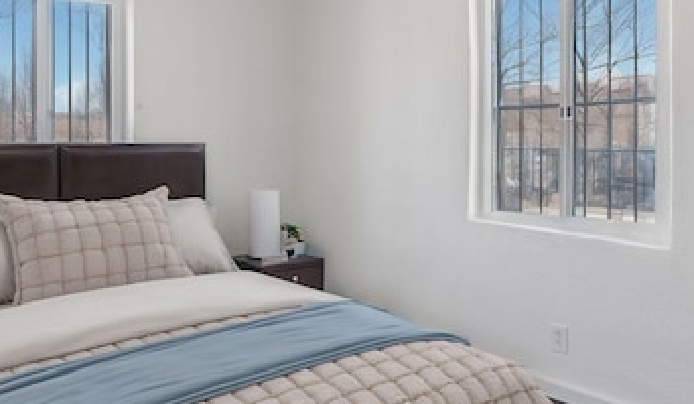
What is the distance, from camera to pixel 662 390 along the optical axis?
302cm

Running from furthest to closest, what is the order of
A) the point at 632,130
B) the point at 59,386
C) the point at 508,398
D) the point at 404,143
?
the point at 404,143 → the point at 632,130 → the point at 508,398 → the point at 59,386

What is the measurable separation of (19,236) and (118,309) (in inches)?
24.7

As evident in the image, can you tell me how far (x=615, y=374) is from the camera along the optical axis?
3160 millimetres

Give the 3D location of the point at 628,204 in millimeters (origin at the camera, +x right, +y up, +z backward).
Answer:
(1233, 5, -3199)

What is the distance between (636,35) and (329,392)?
218cm

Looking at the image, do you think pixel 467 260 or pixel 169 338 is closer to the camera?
pixel 169 338

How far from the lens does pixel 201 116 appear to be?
159 inches

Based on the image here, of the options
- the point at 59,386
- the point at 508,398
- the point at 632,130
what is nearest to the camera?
the point at 59,386

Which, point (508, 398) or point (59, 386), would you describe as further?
point (508, 398)

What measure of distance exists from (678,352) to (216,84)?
8.99 feet

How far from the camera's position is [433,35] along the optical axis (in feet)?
12.1

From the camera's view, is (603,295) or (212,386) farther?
(603,295)

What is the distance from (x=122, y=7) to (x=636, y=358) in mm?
3107

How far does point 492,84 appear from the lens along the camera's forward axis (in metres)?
3.62

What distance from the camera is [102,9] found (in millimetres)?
3634

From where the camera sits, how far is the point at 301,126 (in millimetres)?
4499

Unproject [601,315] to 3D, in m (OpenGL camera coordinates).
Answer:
(1.10, -0.48, -3.19)

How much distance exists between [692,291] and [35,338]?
8.09 feet

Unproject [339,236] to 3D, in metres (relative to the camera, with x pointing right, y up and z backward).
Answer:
(-0.06, -0.21, -4.32)

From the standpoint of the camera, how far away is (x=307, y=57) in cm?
441

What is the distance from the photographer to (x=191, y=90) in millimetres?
3963

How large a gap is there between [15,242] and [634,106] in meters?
2.72
